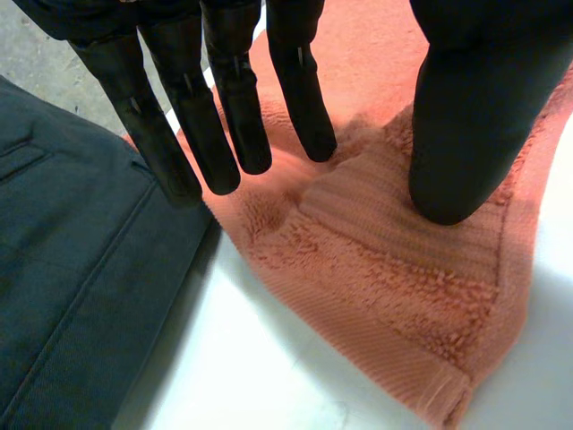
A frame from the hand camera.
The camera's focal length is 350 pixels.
please estimate depth for the dark garment located at (72, 287)
Report lengths in cm. Roughly is fine. Spell it out.
Answer:
Fifteen centimetres.
In terms of depth, which comes first from the camera: pixel (31, 50) or pixel (74, 328)?
Answer:
Pixel (74, 328).
What's the depth to pixel (129, 317) (cm)? Roughly is fine. Spell it out.
Answer:
Sixteen centimetres.
Measure the dark garment located at (72, 287) to pixel (74, 328), straight line. Report lengths in cm. Roughly is fine. Spell it out.
Answer:
Two centimetres.
I'd like the distance from the camera to pixel (18, 141). Report lengths in cm. Roughly is fine. Spell it out.
Answer:
Eighteen centimetres.
What margin of depth does pixel (41, 165) have over pixel (12, 342) (cm)? Roughly is fine. Spell it out.
Answer:
Four centimetres.
Pixel (98, 356) closer than 30 centimetres to the lens?
Answer:
Yes.
